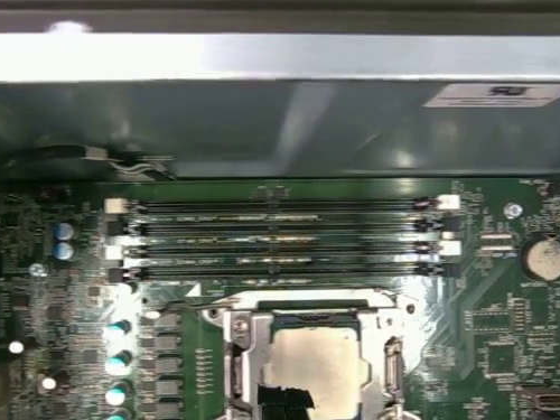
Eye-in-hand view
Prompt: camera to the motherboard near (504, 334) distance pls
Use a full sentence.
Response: The motherboard near (504, 334) lies at roughly 0.219 m from the camera.

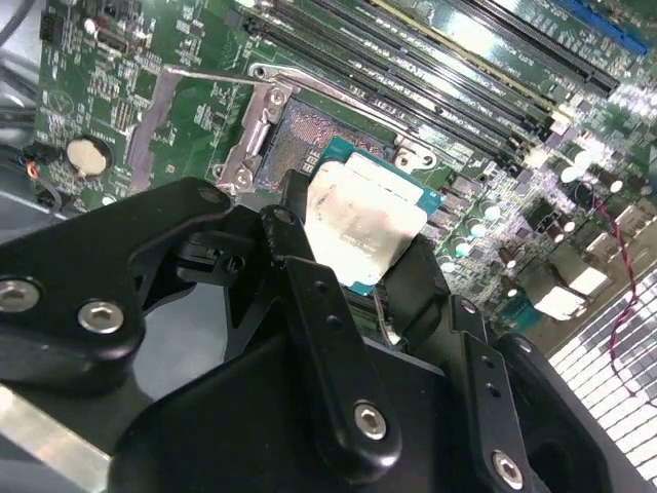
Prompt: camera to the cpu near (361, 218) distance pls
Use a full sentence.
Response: The cpu near (361, 218) lies at roughly 0.148 m from the camera.

